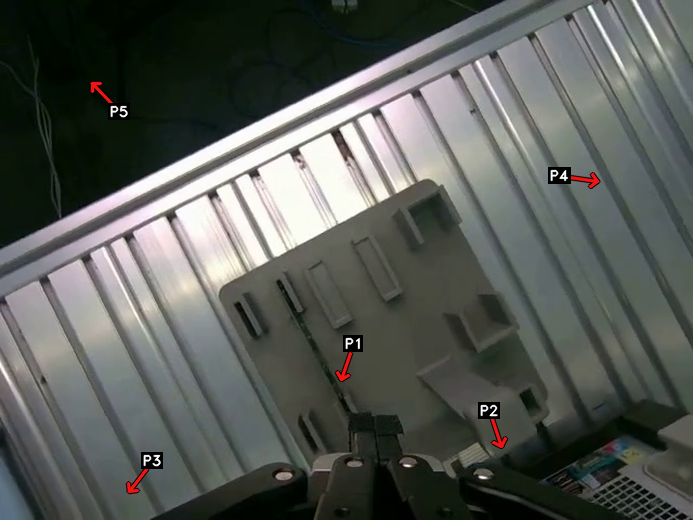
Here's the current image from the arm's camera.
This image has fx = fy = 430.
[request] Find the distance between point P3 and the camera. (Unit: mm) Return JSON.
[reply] {"result_mm": 355}
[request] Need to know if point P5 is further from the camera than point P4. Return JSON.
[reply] {"result": true}
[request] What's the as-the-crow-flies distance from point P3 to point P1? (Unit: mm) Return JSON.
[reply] {"result_mm": 201}
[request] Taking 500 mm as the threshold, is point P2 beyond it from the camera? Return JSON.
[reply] {"result": false}
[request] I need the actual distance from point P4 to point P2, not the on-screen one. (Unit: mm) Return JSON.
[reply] {"result_mm": 269}
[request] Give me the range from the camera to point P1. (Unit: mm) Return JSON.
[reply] {"result_mm": 355}
